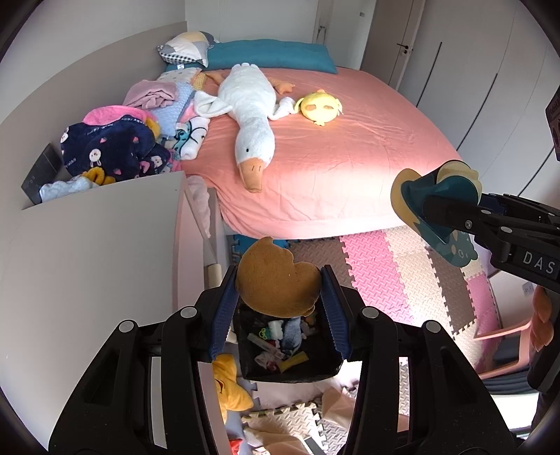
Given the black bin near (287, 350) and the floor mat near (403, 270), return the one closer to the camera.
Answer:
the black bin
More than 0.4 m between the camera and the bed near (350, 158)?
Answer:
yep
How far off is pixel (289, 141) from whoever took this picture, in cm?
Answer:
~81 cm
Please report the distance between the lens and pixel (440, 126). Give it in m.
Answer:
~1.60 m
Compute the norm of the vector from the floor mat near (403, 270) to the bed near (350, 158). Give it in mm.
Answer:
~693 mm
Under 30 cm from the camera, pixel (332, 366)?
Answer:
nope
